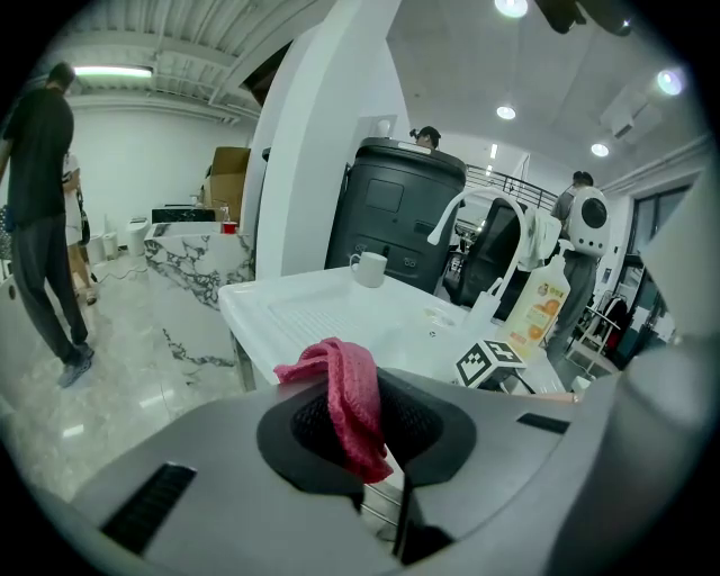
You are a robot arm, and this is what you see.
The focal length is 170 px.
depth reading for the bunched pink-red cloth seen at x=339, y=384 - 8 centimetres
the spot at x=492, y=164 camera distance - 392 centimetres
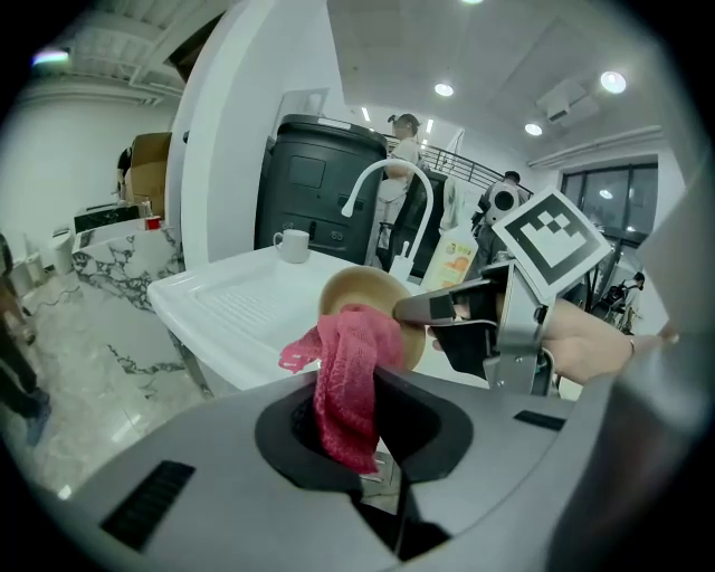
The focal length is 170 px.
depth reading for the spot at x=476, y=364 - 12 centimetres
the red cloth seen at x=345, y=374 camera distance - 8 centimetres
